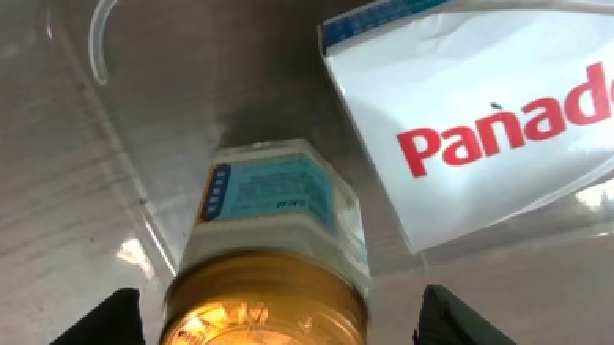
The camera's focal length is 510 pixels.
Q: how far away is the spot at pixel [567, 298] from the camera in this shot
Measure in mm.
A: Roughly 165 mm.
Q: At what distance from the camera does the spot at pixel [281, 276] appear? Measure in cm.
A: About 8.0 cm from the camera.
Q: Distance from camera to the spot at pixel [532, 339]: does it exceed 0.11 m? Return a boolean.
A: true
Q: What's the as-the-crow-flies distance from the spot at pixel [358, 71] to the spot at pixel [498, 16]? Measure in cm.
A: I'd say 2.5 cm.
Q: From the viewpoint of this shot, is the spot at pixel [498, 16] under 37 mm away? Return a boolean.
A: false
